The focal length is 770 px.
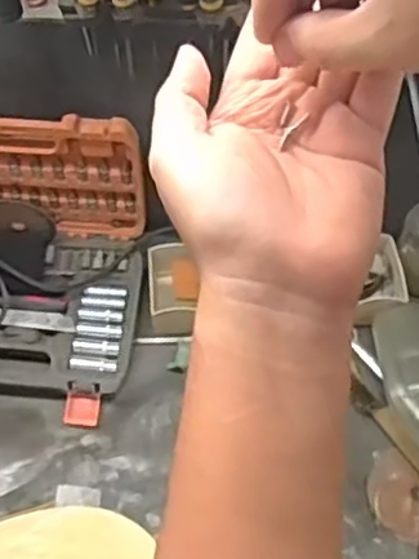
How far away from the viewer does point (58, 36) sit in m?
0.661

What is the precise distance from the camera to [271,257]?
0.318 m

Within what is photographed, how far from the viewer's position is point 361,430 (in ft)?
2.716

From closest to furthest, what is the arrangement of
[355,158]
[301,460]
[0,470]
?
[301,460]
[355,158]
[0,470]

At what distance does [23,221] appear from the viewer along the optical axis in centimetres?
87.6

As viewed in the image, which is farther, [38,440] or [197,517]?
[38,440]

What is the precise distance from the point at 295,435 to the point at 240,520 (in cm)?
4.0

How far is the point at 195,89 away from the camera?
0.365 m

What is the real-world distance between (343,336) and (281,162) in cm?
8.4

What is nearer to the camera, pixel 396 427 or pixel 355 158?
pixel 355 158

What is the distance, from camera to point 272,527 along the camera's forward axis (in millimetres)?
312

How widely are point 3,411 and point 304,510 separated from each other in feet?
1.881

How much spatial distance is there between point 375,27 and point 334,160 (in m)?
0.076

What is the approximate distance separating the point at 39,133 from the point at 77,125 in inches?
1.68

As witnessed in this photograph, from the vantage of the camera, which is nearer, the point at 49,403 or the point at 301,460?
the point at 301,460

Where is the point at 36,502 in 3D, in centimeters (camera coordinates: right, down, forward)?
(-17.5, 22.5, 78.8)

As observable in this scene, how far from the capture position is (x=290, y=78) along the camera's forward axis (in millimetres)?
370

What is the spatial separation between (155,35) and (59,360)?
37.0 cm

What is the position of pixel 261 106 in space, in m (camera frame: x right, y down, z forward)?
(0.025, -0.083, 0.366)

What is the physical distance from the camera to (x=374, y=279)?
35.21 inches

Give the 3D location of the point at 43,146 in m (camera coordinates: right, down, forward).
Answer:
(-0.172, -0.137, 0.781)

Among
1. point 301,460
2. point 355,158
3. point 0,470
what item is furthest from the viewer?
point 0,470

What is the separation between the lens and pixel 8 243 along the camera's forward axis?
34.74 inches
